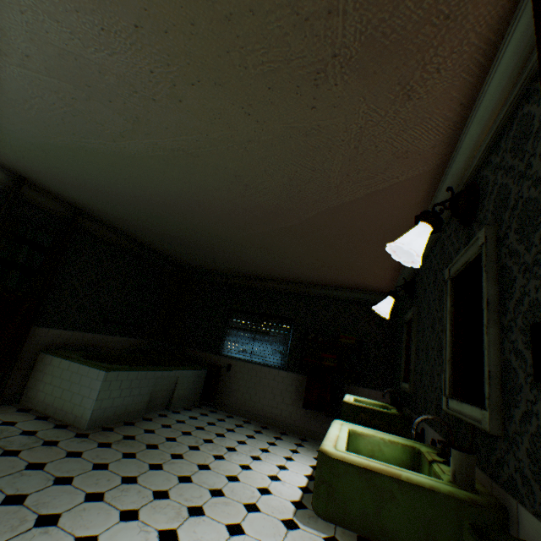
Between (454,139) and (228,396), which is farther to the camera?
(228,396)

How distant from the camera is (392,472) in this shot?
4.00 ft

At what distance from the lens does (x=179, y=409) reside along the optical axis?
5664 millimetres

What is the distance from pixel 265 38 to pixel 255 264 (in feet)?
14.5

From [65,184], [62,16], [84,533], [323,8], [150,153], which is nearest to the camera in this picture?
[323,8]

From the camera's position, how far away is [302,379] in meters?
5.95

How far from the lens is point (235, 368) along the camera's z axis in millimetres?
6465

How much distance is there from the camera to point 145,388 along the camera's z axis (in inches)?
188

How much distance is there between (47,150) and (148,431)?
160 inches

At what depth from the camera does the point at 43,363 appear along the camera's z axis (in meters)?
4.38

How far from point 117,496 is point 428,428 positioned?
114 inches

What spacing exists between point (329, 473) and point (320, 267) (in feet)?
13.3

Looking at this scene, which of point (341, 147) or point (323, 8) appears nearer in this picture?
point (323, 8)

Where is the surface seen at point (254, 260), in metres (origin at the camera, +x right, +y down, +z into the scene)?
(-0.32, -0.20, 5.54)

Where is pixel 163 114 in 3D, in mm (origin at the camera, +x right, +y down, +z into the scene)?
(-875, -1276, 2213)

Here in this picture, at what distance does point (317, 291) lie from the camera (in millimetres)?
6430

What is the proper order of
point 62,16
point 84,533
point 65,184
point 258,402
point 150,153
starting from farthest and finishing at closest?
1. point 258,402
2. point 65,184
3. point 150,153
4. point 84,533
5. point 62,16

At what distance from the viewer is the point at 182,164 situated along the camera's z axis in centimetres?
283

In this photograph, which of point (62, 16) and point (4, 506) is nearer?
point (62, 16)

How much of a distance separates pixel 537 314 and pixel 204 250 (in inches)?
202

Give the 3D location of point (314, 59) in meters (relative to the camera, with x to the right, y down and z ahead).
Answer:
(0.26, -1.23, 1.58)

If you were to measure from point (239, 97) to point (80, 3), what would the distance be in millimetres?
983

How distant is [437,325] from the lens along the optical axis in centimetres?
242
